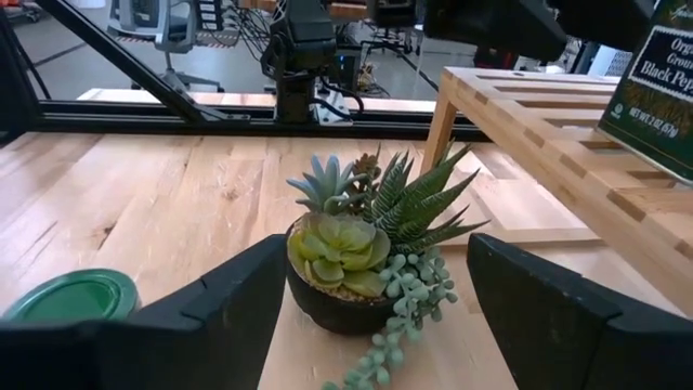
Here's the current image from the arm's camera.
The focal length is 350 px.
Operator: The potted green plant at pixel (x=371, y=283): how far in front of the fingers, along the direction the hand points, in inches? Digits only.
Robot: 3.3
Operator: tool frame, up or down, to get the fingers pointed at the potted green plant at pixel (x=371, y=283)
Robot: down
